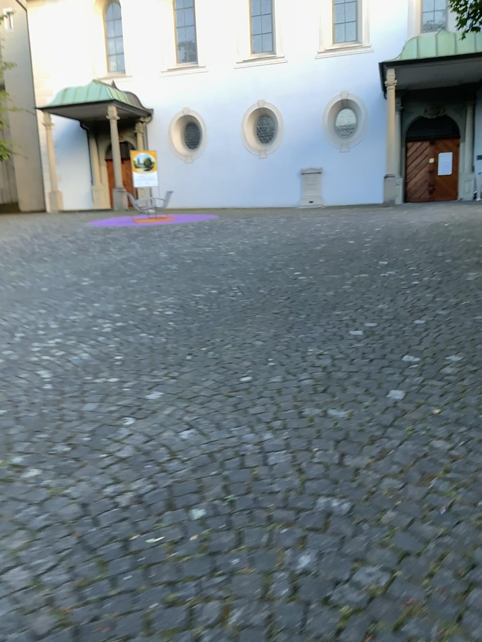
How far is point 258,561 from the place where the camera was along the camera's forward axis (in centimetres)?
170

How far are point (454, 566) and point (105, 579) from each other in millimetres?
1073

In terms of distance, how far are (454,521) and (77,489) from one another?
1.43 metres

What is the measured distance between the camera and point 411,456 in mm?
2281

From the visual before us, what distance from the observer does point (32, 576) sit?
5.58ft

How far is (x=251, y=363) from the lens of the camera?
3551 mm

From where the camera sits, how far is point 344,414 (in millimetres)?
2730

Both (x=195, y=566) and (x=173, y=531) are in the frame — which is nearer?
(x=195, y=566)

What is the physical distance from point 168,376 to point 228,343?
0.74m

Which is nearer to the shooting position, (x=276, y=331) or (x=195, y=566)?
(x=195, y=566)

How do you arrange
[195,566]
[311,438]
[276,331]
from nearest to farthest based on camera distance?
[195,566], [311,438], [276,331]

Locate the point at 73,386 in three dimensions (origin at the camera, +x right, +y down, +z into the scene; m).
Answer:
(-1.02, 0.44, 3.29)

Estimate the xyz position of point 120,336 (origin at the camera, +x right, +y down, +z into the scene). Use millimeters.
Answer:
(-972, 180, 4375)

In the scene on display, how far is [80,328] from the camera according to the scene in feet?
15.3

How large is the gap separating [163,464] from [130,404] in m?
0.73

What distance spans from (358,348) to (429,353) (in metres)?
0.47

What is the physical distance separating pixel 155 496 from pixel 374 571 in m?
0.87

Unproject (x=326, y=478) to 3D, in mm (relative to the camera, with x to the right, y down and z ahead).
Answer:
(346, 662, 2154)

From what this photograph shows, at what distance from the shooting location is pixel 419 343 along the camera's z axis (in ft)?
12.0

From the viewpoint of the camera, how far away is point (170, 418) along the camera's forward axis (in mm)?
2785

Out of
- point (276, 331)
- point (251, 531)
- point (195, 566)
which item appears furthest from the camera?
point (276, 331)

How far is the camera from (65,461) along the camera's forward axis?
2.40m

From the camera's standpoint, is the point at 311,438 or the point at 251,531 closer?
the point at 251,531
